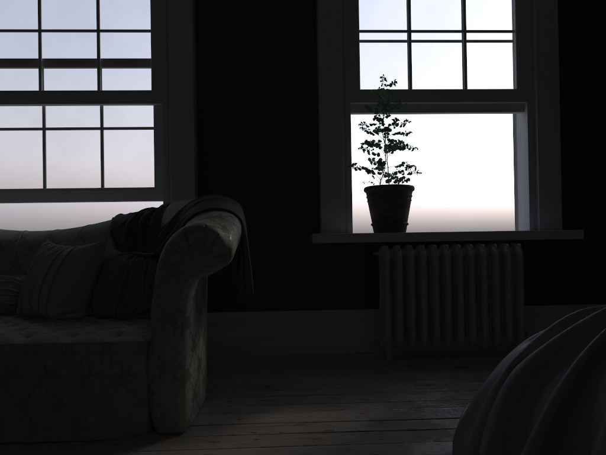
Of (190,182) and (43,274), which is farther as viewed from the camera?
(190,182)

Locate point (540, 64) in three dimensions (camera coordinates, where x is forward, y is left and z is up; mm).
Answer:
(4002, -1808, 1323)

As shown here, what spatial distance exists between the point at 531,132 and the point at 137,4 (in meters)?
3.14

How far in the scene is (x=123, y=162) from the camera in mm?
3969

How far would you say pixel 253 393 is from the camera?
9.79 feet

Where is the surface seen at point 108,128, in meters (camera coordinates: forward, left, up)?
(3.96, 1.47, 0.83)

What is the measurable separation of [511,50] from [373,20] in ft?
3.58

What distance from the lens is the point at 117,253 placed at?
3083 millimetres

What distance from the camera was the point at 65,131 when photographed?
3.95m

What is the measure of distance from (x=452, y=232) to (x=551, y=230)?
830 mm

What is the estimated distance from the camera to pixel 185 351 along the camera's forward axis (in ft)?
7.75

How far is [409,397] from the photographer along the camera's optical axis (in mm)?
2847

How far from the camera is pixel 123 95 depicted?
12.8ft

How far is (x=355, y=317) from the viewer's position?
4.04m

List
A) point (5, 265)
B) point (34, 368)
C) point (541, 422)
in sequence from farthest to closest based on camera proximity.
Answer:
1. point (5, 265)
2. point (34, 368)
3. point (541, 422)

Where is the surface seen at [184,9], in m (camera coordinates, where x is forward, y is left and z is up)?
(3.89, 0.88, 1.69)

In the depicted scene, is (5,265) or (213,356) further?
(213,356)

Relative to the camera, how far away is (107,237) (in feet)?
10.9

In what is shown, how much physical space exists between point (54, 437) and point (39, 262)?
114 centimetres

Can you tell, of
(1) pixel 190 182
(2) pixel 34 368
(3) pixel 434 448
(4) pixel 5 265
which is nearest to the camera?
(3) pixel 434 448

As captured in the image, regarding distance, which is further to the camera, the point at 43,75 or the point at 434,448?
the point at 43,75

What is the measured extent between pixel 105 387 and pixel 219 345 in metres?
1.66

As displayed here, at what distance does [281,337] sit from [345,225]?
99 centimetres
